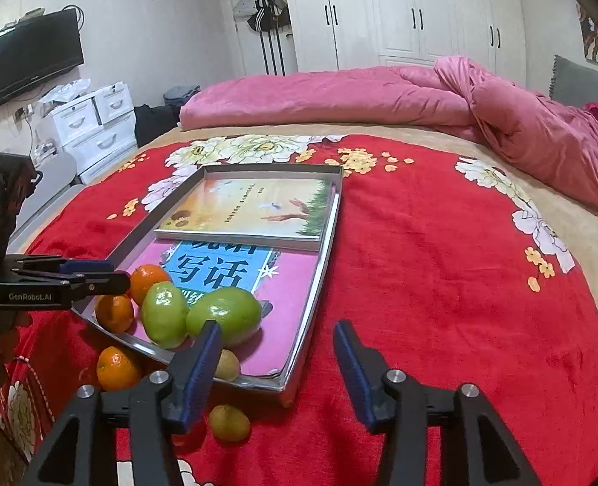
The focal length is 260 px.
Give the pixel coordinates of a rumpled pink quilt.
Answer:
[517, 129]

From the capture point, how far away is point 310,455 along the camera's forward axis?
11.6 centimetres

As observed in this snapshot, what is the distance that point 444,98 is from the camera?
55.4cm

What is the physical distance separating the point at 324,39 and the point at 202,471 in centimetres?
281.3

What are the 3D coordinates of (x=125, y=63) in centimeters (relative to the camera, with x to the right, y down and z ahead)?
(-133.9, -148.4, 138.2)

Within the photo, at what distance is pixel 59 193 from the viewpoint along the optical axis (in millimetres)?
868

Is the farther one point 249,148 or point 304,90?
point 304,90

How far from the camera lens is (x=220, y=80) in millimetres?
2619

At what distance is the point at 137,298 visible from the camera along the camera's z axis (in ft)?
0.629

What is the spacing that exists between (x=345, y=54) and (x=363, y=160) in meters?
2.359

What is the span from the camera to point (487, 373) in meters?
0.136

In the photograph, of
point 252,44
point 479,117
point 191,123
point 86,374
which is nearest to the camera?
point 86,374

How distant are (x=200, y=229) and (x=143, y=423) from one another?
255mm

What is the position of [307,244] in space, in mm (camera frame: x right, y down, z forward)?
(8, 1, 259)

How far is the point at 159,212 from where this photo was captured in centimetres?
31.1

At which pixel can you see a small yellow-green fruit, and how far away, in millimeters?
(229, 421), 126 millimeters

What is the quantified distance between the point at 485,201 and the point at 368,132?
1.194 ft

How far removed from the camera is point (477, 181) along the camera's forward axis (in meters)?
0.323

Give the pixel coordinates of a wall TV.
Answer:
(27, 58)

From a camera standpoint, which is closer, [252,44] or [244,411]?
[244,411]
